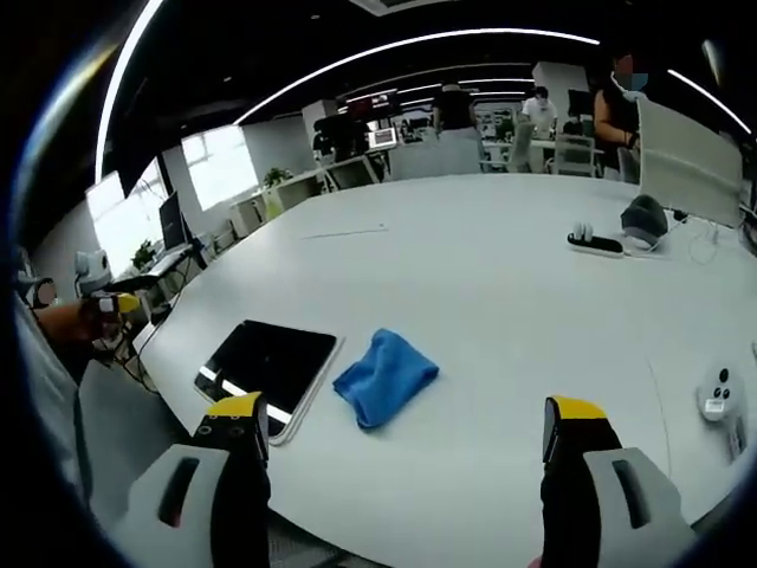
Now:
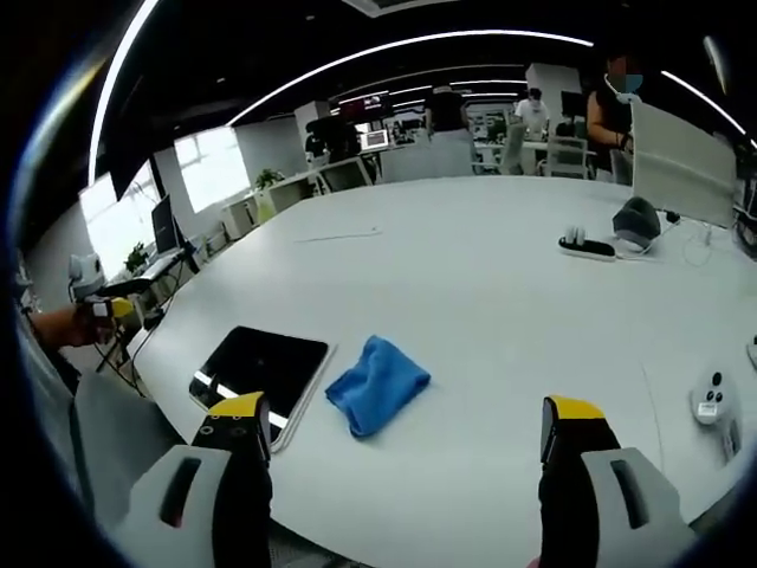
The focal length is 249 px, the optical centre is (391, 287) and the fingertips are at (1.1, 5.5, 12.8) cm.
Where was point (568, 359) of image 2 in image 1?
[574, 356]
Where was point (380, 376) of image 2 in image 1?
[387, 369]
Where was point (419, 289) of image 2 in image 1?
[426, 284]
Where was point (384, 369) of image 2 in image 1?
[391, 362]
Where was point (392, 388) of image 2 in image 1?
[399, 381]
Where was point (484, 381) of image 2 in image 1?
[491, 375]
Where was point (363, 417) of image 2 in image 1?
[370, 408]
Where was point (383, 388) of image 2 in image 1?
[391, 381]
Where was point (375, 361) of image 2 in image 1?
[383, 354]
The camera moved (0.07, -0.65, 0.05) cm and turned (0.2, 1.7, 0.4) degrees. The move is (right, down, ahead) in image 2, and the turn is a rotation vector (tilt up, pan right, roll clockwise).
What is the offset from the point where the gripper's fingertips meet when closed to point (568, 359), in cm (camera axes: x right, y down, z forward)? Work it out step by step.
Match in image 1: (574, 356)
Lens distortion: too large to triangulate
Depth ≈ 21.3 cm
Right of the camera ≈ 19.3 cm
Down from the camera ≈ 7.8 cm
Offset = (right, down, depth) - fingertips = (19.3, 7.8, 21.3) - (1.1, 5.5, 12.8) = (18.2, 2.3, 8.5) cm
Is that point where the fingertips would close? no
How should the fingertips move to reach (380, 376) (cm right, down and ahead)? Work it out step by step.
Match in image 1: (387, 369)
Lens distortion: small
With the camera's turn undone = (387, 369) rotated by (-0.2, -1.7, -0.4) degrees = (380, 370)
Shift in y = 370 - 376 = -6 px, too small to triangulate
Depth ≈ 23.1 cm
Right of the camera ≈ -1.0 cm
Down from the camera ≈ 8.6 cm
Offset = (right, down, depth) - fingertips = (-1.0, 8.6, 23.1) - (1.1, 5.5, 12.8) = (-2.1, 3.1, 10.3) cm
Is that point where the fingertips would close? no
